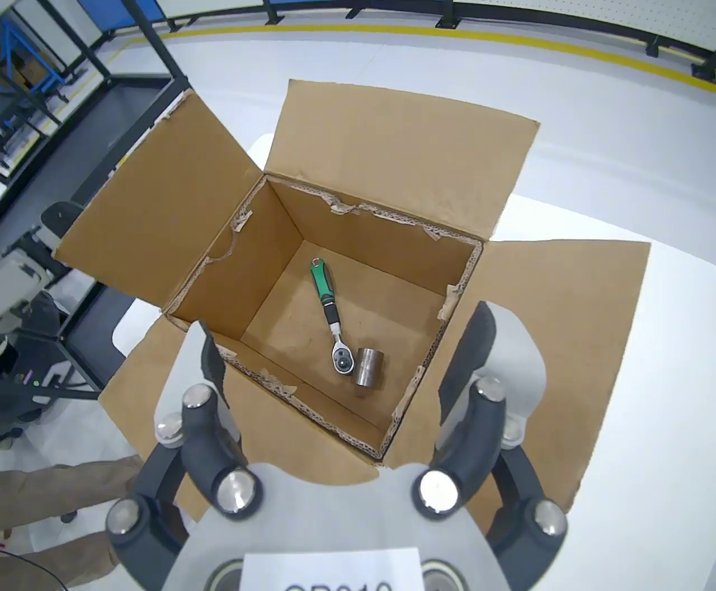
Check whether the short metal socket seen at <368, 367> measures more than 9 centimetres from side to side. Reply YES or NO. NO.
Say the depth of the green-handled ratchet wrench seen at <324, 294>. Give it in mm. The z-distance from the camera to the green-handled ratchet wrench seen at <324, 294> is 432 millimetres.
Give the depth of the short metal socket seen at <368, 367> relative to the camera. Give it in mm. The short metal socket seen at <368, 367> sits 370 millimetres from the camera.
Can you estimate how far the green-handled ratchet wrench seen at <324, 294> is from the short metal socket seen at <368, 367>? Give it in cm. Between the short metal socket seen at <368, 367> and the green-handled ratchet wrench seen at <324, 294>, the distance is 13.4 centimetres.
